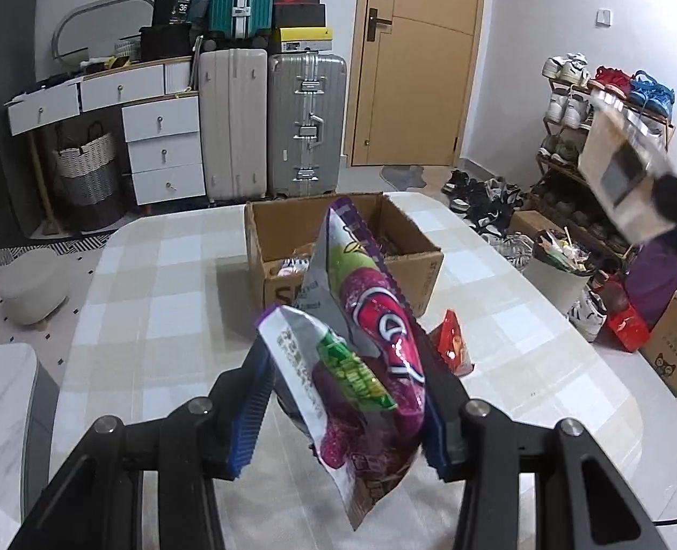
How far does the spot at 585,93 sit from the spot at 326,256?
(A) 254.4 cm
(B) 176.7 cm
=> A
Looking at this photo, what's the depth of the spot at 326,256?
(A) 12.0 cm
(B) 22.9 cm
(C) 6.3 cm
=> A
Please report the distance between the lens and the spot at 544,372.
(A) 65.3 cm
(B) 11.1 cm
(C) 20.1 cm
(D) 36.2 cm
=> D
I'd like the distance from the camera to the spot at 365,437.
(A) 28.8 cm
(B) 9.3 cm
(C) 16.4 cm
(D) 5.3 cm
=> B
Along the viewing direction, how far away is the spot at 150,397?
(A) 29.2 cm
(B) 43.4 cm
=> A
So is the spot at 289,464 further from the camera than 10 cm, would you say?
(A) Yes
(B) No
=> A
